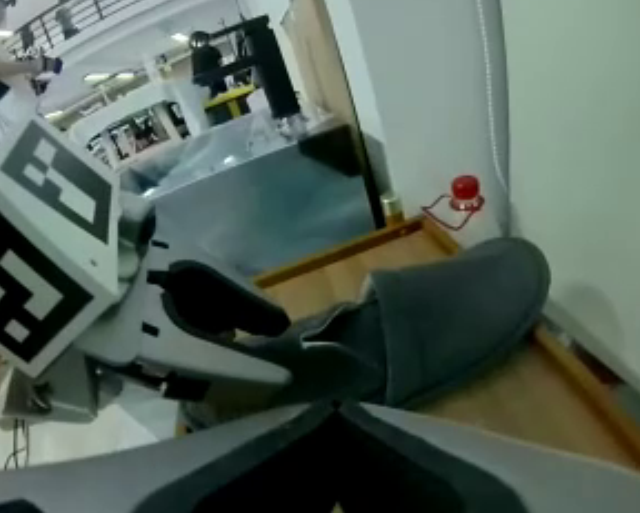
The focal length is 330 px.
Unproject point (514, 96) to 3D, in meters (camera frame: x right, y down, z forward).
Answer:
(0.228, -0.187, 0.328)

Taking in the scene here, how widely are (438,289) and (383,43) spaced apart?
268 millimetres

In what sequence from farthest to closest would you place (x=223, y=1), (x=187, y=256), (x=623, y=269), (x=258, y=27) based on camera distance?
(x=223, y=1), (x=258, y=27), (x=623, y=269), (x=187, y=256)

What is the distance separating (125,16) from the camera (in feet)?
17.41

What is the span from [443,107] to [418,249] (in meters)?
0.17

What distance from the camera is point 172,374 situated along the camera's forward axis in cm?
15.6

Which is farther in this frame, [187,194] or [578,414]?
[187,194]

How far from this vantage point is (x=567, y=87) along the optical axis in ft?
0.83

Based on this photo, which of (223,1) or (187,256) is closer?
(187,256)

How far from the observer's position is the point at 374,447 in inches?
3.35

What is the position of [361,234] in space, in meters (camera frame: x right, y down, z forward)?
(0.054, -0.029, 0.429)

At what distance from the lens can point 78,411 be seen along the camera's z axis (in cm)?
13.9

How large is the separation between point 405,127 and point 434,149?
0.05m

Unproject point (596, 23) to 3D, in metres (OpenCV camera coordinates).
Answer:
(0.235, -0.197, 0.191)

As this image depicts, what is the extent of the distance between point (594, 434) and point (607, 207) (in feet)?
0.73

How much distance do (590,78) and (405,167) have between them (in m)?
0.23

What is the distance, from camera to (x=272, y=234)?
40.9cm

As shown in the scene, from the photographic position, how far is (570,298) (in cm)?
36.2

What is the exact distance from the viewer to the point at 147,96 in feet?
5.01

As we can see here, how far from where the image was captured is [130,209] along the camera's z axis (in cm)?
16.0

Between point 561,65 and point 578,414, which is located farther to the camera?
point 561,65

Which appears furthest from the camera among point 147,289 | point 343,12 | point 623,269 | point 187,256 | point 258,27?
point 258,27

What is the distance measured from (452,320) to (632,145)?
0.746 ft
